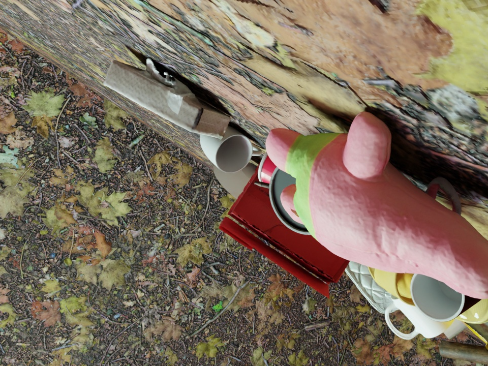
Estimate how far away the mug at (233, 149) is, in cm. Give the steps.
Endpoints: (201, 134), (234, 172)
Actual span ~ 8.9 cm
Apparent span = sqrt((234 - 201)**2 + (172 - 134)**2) = 50 px
Focal length ~ 470 px
Depth = focal length * actual span / apparent span = 470 * 8.9 / 50 = 83.7 cm
